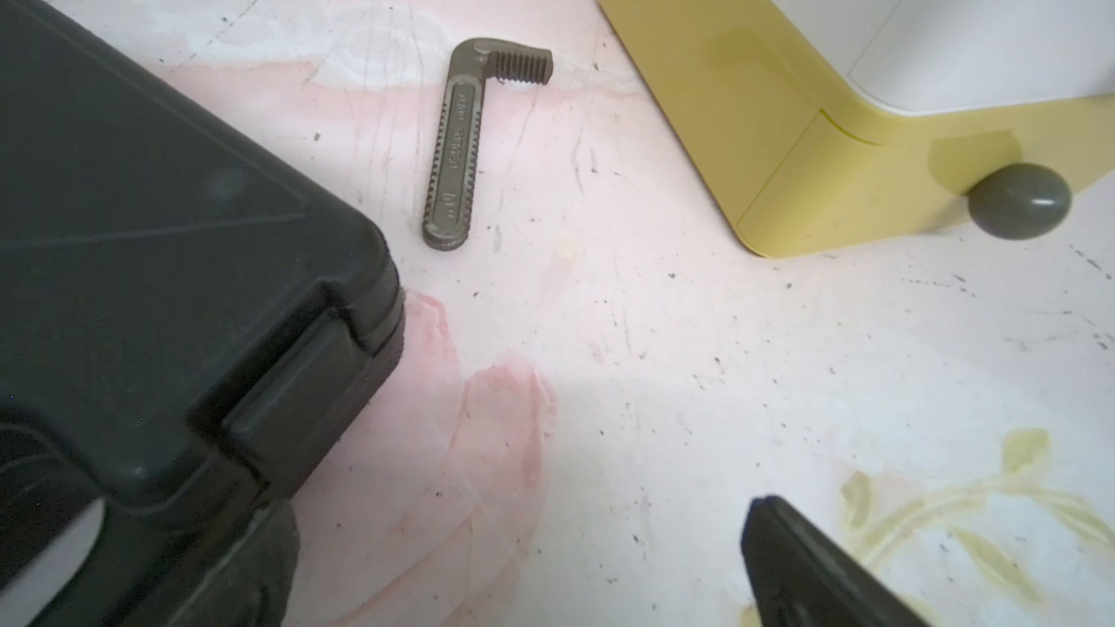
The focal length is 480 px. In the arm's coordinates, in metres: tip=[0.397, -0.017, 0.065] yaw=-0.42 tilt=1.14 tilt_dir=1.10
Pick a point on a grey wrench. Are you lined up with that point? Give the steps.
Grey wrench: at (484, 59)
Spot straight below the gripper: (503, 564)
Gap right in the picture ≈ -0.015 m
Gap up in the picture ≈ 0.199 m
Picture right, in the arm's axes = (cos(yaw), sin(yaw)) = (cos(-0.42), sin(-0.42)) = (0.913, -0.408)
Picture up, in the arm's axes = (-sin(yaw), cos(yaw)) = (0.408, 0.913)
Move = gap right × picture right + gap up × picture up = -0.015 × (0.913, -0.408) + 0.199 × (0.408, 0.913) = (0.067, 0.188) m
Goal = tip + move = (0.397, -0.017) + (0.067, 0.188) = (0.464, 0.171) m
Length of the move = √(0.067² + 0.188²) = 0.200 m
Lined up (within 0.02 m)? 0.200 ≥ 0.02, so no
